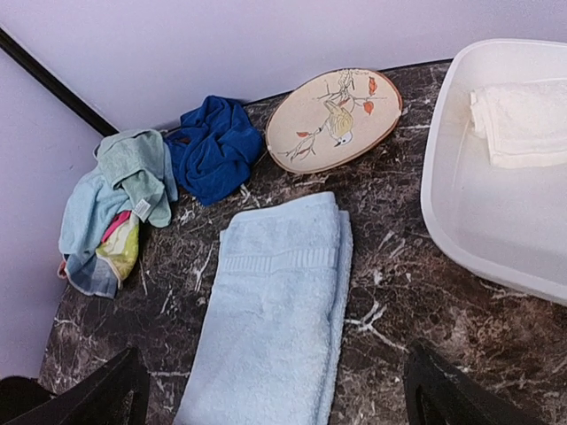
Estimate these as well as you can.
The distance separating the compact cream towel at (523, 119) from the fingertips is 31.5 centimeters.
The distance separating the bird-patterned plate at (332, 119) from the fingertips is 36.8 centimeters.
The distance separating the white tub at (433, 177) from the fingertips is 19.2 centimeters.
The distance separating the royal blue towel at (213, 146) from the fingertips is 40.7 centimeters.
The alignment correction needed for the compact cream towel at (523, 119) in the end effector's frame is 24.6 centimeters right and 7.5 centimeters up.
